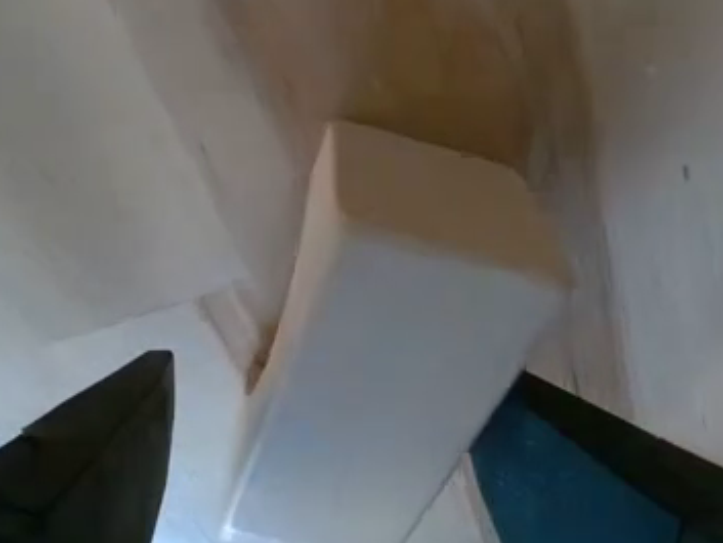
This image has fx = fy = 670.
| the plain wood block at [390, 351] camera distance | 3 in |
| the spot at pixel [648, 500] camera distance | 3 in |
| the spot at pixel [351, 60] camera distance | 4 in |
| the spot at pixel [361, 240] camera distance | 3 in |
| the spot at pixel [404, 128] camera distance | 4 in |
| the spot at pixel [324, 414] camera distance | 4 in |
